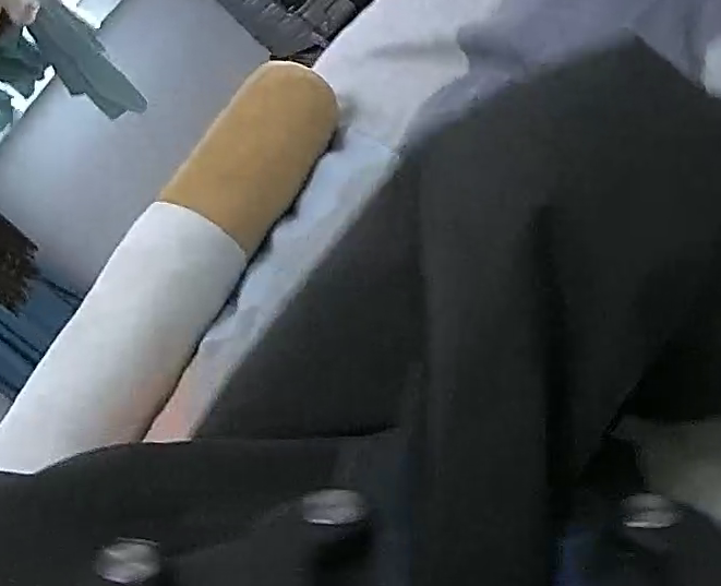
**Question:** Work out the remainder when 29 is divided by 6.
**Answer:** The remainder is 5.

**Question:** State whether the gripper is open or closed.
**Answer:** Can't tell from this view

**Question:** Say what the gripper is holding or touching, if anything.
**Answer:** Dark fabric fills the view close to the gripper, but it isn't clear whether the gripper is holding it.

**Question:** camera to the cigarette-shaped long pillow at (190, 253) distance pls
(Unit: meters)
**Answer:** The distance between the lens and the cigarette-shaped long pillow at (190, 253) is 0.371 metres.

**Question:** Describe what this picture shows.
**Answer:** A tilted, slightly blurry close-up shows a long white and tan cylindrical cushion that looks like a cigarette, lying beside pale cloth and a large expanse of dark fabric.

**Question:** Estimate how far from the lens the spot at pixel (269, 299) is. (Unit: meters)
**Answer:** The depth of the spot at pixel (269, 299) is 0.363 metres.

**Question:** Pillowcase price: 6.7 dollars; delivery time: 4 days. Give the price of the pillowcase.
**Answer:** The pillowcase costs 6.7 dollars.

